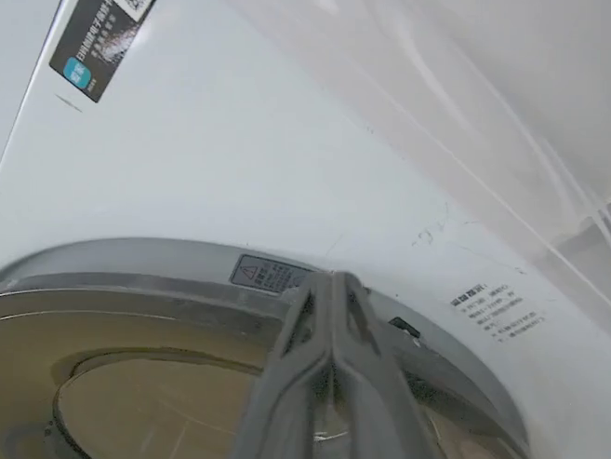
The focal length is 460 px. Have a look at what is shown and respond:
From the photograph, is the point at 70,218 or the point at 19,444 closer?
the point at 70,218

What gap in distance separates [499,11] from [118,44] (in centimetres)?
58.3

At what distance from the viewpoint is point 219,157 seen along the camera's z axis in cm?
21.6

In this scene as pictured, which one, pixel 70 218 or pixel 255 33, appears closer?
pixel 255 33

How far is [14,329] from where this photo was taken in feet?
0.866

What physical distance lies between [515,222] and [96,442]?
412 millimetres

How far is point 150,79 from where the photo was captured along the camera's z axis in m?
0.199

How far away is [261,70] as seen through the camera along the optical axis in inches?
7.41

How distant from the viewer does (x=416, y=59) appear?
346 mm

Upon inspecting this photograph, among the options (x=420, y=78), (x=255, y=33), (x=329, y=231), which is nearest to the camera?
(x=255, y=33)

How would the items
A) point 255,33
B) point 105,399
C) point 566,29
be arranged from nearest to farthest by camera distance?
1. point 255,33
2. point 105,399
3. point 566,29

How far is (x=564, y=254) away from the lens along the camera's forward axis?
280mm

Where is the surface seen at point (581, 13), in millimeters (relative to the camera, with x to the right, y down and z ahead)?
(363, -285, 600)

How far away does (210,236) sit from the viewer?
245mm

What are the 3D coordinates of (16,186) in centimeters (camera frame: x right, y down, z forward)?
(-15.3, -2.3, 24.8)

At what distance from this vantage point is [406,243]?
22.7cm

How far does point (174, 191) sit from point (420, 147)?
0.398ft

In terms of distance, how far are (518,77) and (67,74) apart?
2.078 ft

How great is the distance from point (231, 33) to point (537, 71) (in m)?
0.612

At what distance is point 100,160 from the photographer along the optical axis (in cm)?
22.8

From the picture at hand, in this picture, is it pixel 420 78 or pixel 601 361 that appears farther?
pixel 420 78

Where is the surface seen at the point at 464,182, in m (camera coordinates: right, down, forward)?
(0.078, -0.023, 0.223)

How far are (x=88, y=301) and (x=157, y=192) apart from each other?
6.5 centimetres
